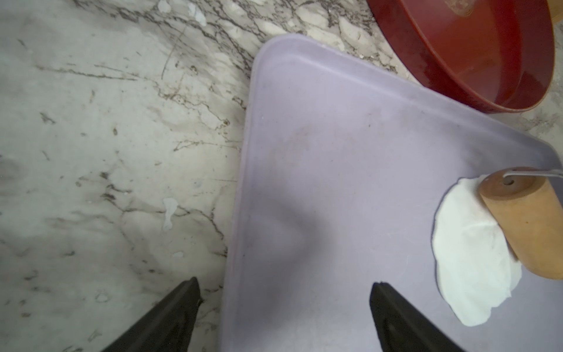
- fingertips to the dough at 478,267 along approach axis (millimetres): 56
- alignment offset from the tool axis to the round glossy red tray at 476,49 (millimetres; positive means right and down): (217, -111)
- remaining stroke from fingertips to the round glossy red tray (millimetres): 199
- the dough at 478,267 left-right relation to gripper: right
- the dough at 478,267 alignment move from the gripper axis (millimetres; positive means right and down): (165, 50)
